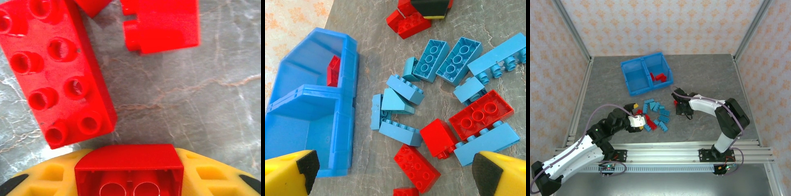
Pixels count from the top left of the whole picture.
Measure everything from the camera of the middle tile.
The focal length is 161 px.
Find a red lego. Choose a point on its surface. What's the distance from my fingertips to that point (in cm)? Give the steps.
Where the fingertips would meet: pixel (395, 158), depth ≈ 9.4 cm
Red lego: pixel (417, 167), depth ≈ 21.8 cm
Ahead = object depth - fingertip depth = 21.8 - 9.4 = 12.4 cm
Right of the fingertips ≈ 3.1 cm
Down from the fingertips ≈ 6.0 cm
Straight-line distance = √(ahead² + right² + down²) = √(12.4² + 3.1² + 6.0²) = 14.1 cm
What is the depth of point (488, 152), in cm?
8.5
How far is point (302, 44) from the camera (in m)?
0.395
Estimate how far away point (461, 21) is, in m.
0.263
